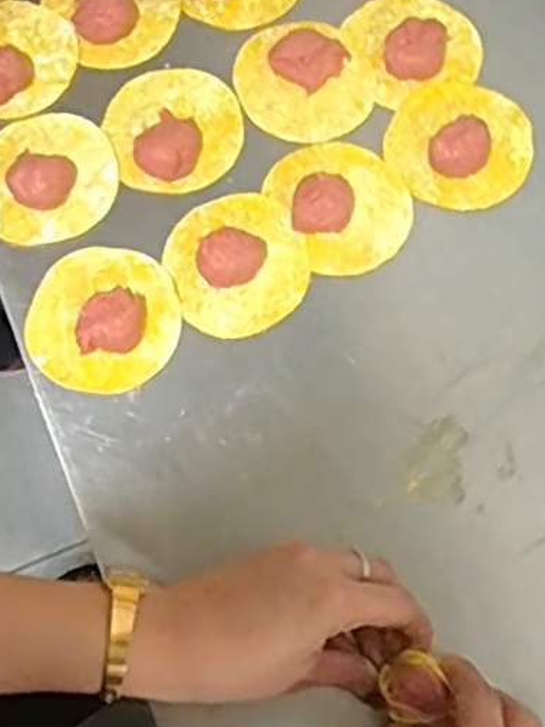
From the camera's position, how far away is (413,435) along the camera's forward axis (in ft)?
1.659

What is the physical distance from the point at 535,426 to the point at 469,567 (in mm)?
83

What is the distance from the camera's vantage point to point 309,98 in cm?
55.6

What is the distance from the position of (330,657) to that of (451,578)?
3.49 inches

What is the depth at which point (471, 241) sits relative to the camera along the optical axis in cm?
54.0

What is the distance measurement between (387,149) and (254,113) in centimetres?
8.2

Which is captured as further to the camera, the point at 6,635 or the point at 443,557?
the point at 443,557

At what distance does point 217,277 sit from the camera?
51.0 centimetres

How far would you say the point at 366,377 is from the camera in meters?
0.513

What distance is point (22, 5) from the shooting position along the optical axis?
1.811 ft

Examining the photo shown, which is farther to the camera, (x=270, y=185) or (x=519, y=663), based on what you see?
(x=270, y=185)

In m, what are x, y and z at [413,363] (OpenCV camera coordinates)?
(0.078, 0.000, 0.518)

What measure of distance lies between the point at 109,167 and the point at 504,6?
0.267m

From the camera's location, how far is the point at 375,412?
1.667 feet

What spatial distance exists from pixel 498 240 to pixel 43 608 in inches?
12.84

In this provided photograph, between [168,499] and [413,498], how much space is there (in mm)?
130

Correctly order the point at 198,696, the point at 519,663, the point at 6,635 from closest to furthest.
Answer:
the point at 6,635
the point at 198,696
the point at 519,663

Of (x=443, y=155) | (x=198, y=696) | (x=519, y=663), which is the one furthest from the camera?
(x=443, y=155)

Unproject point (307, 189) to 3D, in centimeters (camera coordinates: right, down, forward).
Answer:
(2.0, -9.9, 52.2)

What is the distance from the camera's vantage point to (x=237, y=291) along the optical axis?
525mm

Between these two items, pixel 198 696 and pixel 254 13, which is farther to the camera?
pixel 254 13

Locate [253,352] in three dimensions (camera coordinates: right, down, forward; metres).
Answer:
(-0.011, -0.007, 0.514)

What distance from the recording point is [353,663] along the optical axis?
449mm
